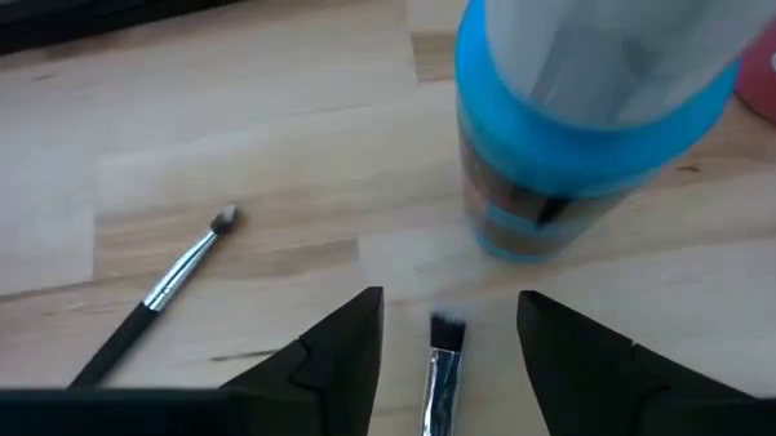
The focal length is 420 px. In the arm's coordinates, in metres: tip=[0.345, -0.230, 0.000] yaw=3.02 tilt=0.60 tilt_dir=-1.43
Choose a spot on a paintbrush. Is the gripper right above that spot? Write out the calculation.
Paintbrush: at (443, 374)
Spot straight below the gripper: (458, 308)
Gap right in the picture ≈ -0.005 m
Gap up in the picture ≈ -0.019 m
Picture right, in the arm's axes = (cos(yaw), sin(yaw)) = (cos(3.02), sin(3.02)) = (-0.993, 0.121)
Picture up, in the arm's axes = (-sin(yaw), cos(yaw)) = (-0.121, -0.993)
Move = gap right * picture right + gap up * picture up = -0.005 * (-0.993, 0.121) + (-0.019) * (-0.121, -0.993) = (0.007, 0.018) m
Target = tip + move = (0.345, -0.230) + (0.007, 0.018) = (0.352, -0.212) m
Length of the move = sqrt(0.007^2 + 0.018^2) = 0.019 m
Lined up (within 0.02 m)? 0.019 < 0.02, so yes
